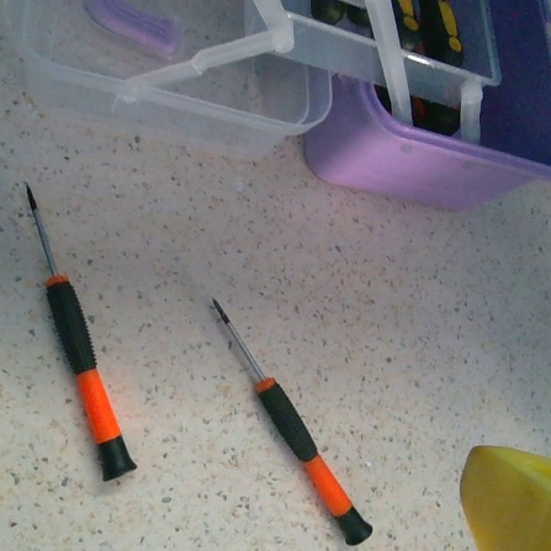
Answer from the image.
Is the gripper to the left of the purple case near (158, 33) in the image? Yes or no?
No.
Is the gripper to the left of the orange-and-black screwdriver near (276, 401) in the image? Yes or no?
Yes.
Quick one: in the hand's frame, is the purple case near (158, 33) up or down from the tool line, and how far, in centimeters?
8.2 cm up.
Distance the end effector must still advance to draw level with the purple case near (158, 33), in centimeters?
24.8 cm.
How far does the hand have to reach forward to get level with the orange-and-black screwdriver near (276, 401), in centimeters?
12.7 cm.
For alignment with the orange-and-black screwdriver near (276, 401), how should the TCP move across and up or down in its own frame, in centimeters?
2.8 cm right / 8.7 cm down.
